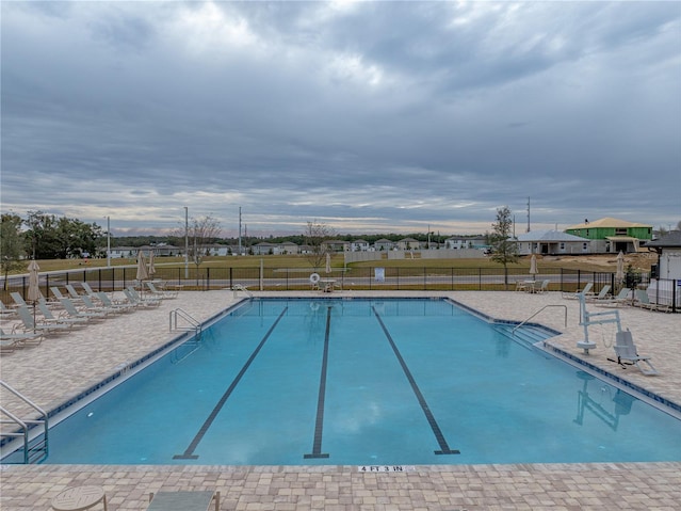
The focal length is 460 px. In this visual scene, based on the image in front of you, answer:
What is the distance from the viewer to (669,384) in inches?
311

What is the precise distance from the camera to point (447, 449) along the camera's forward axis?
20.5ft

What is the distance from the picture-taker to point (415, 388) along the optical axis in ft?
29.4

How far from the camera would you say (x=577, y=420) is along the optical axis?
288 inches

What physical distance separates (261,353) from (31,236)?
241ft

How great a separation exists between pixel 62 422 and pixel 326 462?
398cm

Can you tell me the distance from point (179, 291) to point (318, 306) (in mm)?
8543

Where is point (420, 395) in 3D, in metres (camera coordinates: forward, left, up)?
(8.61, -1.49, -2.60)

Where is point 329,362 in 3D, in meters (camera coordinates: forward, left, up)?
(11.02, 0.25, -2.54)

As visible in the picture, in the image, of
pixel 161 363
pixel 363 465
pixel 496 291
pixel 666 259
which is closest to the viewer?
pixel 363 465

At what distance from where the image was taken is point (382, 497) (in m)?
4.37

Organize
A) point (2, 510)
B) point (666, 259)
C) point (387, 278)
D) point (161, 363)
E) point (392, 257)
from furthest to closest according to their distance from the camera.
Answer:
1. point (392, 257)
2. point (387, 278)
3. point (666, 259)
4. point (161, 363)
5. point (2, 510)

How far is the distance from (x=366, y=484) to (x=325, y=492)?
1.41ft

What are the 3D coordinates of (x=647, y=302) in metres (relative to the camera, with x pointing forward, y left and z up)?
(17.34, -11.50, -1.76)

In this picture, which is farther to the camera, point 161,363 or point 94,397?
point 161,363

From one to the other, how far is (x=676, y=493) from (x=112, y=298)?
66.9 ft

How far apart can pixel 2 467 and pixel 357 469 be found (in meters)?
3.91

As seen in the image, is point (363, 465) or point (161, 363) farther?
point (161, 363)

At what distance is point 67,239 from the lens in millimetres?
77870

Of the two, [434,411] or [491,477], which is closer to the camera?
[491,477]

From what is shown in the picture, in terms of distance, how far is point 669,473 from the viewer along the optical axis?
4.95 metres

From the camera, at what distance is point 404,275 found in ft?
112

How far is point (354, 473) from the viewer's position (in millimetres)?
4913
